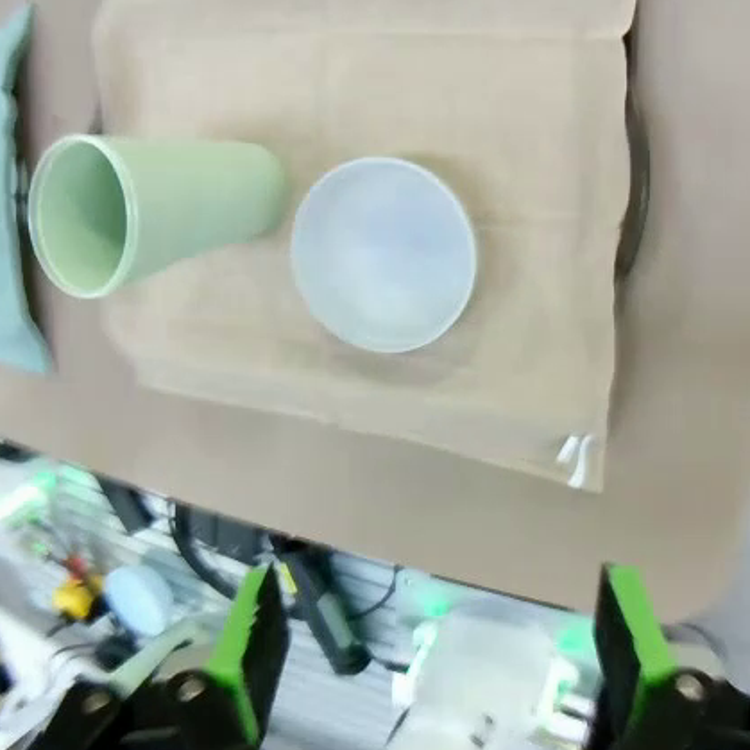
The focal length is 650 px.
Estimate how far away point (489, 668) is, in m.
0.61
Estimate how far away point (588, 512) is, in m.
0.44
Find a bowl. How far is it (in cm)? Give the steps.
Pixel: (382, 253)
Edges: (383, 158), (383, 351)
Size in the image = 351 - 158 = 193 px
True size ≈ 11.7 cm
Distance = focal length · true size / size in the image = 650 · 11.7 / 193 = 39.4 cm
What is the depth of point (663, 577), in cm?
43.8
